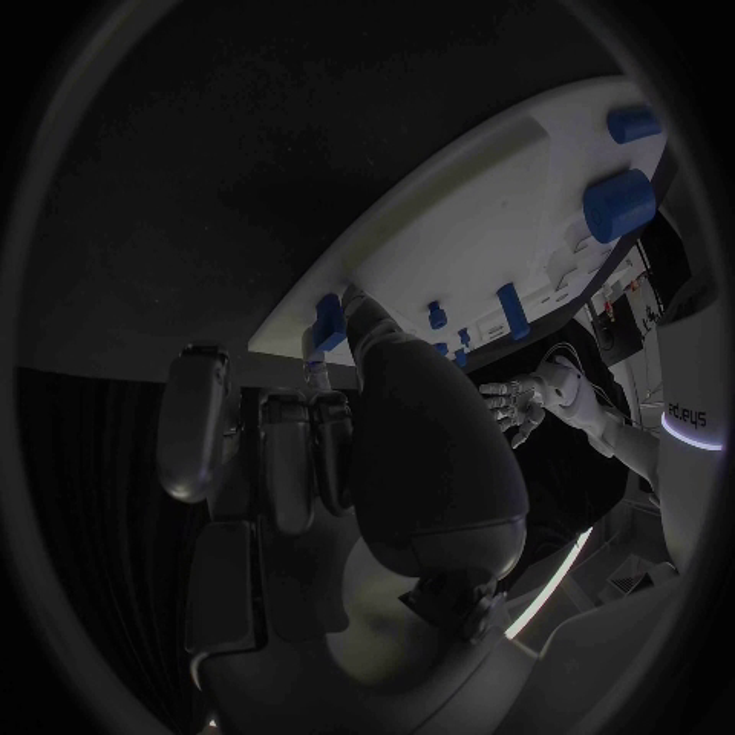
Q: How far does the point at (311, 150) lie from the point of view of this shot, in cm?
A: Somewhere near 6 cm.
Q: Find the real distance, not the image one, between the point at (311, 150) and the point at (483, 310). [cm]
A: They're about 18 cm apart.
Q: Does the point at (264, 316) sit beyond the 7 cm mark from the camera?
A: Yes.
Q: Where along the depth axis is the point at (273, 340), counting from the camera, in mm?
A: Approximately 164 mm.
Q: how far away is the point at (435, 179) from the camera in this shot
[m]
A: 0.07 m from the camera.
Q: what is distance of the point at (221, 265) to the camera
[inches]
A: I'd estimate 4 in.
